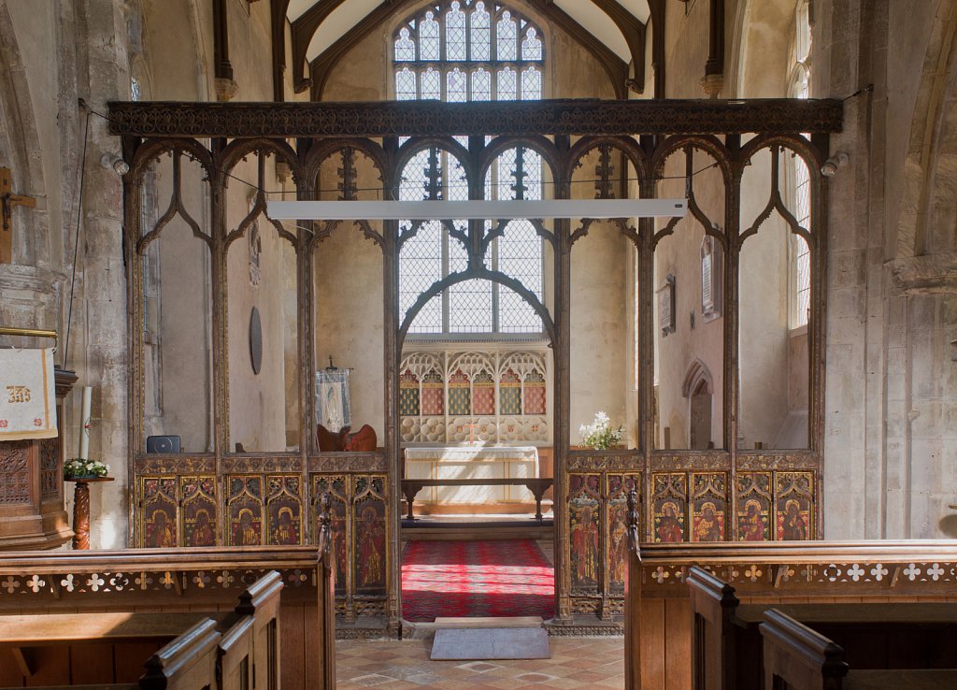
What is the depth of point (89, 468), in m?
6.277
